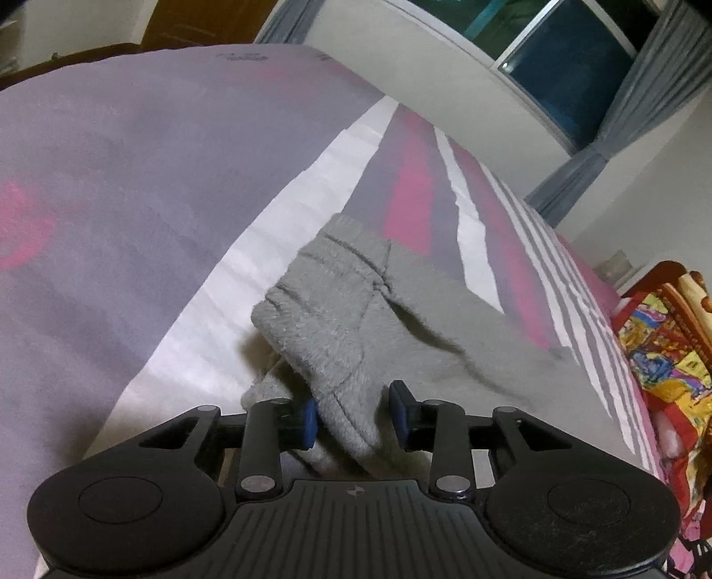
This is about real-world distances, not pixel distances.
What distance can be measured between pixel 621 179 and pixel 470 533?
8.335ft

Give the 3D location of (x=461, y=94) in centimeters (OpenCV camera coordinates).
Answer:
(58.6, -119.4, 149.1)

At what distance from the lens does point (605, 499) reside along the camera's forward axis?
0.147ft

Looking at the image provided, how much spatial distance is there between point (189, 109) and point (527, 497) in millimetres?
361

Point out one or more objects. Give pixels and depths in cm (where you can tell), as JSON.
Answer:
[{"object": "striped bed", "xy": [134, 200], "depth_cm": 16.0}, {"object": "soft gray pants", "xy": [356, 311]}]

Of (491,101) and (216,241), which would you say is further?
(491,101)

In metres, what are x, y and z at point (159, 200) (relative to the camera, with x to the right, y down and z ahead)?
(-0.120, -0.068, 0.172)

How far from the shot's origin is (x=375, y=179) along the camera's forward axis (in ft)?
1.21

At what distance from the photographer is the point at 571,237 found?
6.401 ft

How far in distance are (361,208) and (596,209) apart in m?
2.30

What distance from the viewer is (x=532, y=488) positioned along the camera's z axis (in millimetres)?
55

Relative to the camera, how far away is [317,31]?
1.31 m

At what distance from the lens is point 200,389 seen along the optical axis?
0.13 meters

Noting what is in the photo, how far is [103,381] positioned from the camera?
0.10 metres

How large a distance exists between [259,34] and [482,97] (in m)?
1.28

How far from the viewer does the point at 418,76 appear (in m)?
1.46

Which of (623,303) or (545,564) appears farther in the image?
(623,303)

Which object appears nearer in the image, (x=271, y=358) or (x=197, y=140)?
(x=271, y=358)
